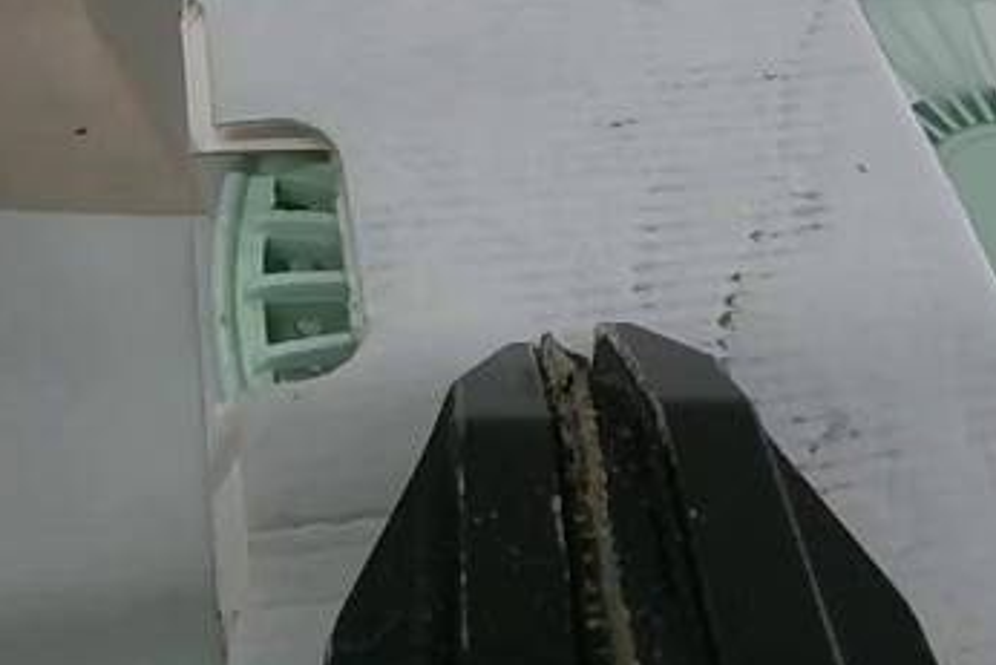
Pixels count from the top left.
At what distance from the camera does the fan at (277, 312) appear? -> 11.1 cm
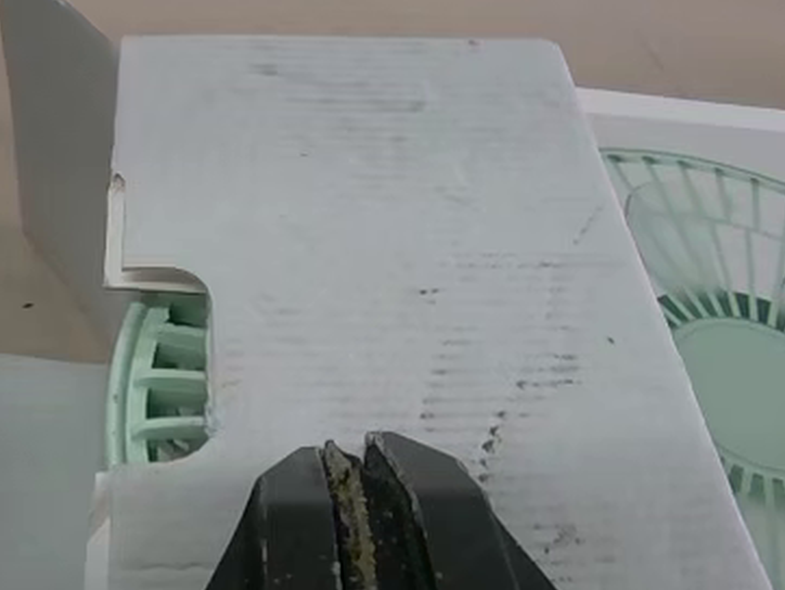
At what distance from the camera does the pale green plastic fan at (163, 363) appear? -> 11.8 cm
